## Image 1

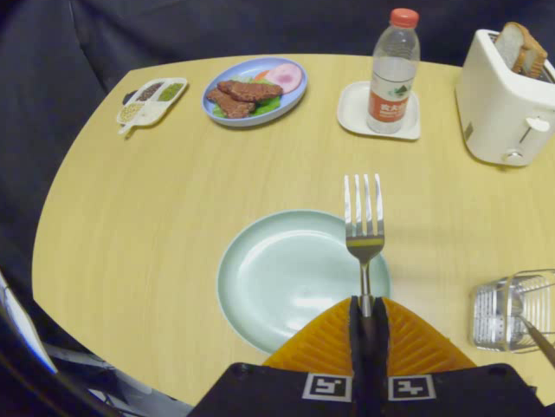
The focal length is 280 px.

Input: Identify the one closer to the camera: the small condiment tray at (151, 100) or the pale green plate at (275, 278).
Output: the pale green plate
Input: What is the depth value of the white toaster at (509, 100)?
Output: about 8.6 inches
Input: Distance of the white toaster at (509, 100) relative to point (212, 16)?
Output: about 28.6 inches
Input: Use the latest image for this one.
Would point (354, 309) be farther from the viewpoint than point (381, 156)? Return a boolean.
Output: false
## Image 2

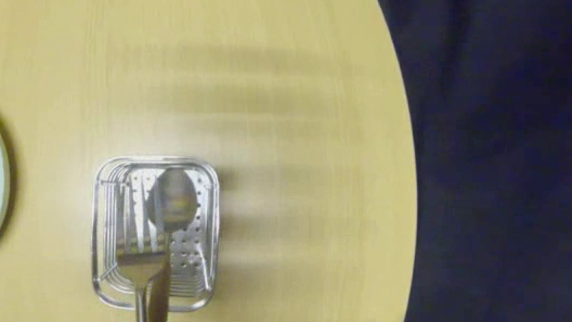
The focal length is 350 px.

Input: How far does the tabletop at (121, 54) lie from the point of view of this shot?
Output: about 11.2 inches
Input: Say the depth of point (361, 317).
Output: about 12.2 inches
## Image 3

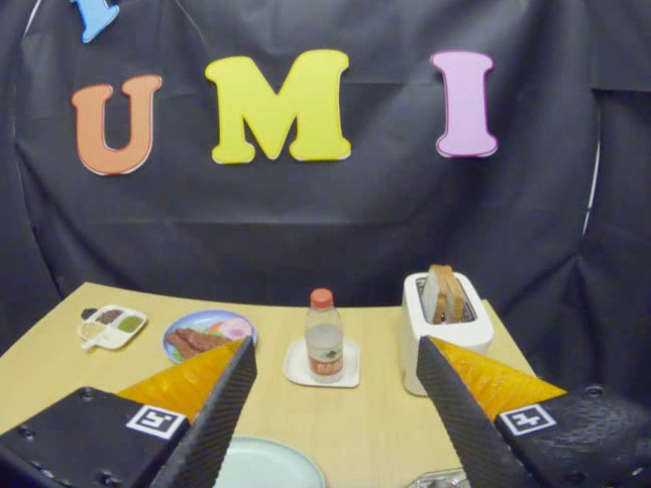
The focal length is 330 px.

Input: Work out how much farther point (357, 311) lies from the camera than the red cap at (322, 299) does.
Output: about 11.8 inches
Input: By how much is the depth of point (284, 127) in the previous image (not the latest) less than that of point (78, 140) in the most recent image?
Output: 15.5 inches
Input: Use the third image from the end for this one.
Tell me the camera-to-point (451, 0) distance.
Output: about 14.1 inches
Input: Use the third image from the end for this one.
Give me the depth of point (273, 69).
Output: about 19.7 inches
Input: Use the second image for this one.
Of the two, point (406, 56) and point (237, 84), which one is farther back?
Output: point (406, 56)
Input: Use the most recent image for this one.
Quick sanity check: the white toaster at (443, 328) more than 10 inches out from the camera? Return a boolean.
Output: true
